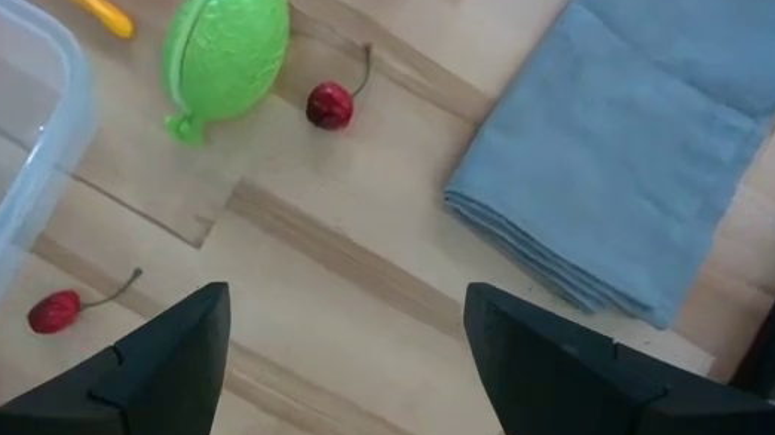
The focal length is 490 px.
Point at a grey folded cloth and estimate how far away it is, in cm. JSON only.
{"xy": [645, 134], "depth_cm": 24.6}
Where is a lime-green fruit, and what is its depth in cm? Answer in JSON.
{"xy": [226, 42], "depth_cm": 20.4}
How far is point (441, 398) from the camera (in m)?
0.253
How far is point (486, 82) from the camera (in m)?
0.251
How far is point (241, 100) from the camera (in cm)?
21.7
